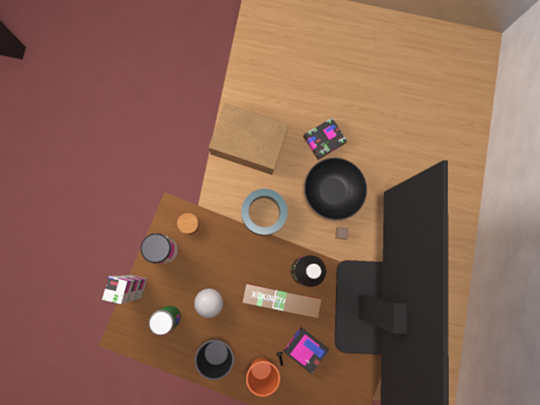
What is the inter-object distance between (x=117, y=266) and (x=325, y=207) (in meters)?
1.01

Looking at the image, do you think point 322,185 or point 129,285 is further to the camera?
point 322,185

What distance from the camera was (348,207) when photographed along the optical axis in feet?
3.90

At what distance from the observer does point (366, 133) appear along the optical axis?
4.048 ft

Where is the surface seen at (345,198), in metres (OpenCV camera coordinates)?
(0.188, -0.009, 1.203)

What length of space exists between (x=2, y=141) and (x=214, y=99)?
2.783 ft

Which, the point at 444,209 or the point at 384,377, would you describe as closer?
the point at 444,209

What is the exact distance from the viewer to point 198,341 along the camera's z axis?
1141 mm

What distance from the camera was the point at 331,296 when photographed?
1.17m

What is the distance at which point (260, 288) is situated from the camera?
1131 millimetres

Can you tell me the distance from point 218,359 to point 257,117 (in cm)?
57.6

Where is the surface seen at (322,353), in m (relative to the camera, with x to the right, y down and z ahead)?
(0.123, 0.351, 1.126)

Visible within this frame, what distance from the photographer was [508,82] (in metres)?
1.21

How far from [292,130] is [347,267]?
0.37 m

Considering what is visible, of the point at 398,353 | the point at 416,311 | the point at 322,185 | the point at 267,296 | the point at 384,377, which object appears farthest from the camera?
the point at 322,185

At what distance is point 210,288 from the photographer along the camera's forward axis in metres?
1.16

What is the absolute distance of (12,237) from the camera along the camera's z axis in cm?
185.1
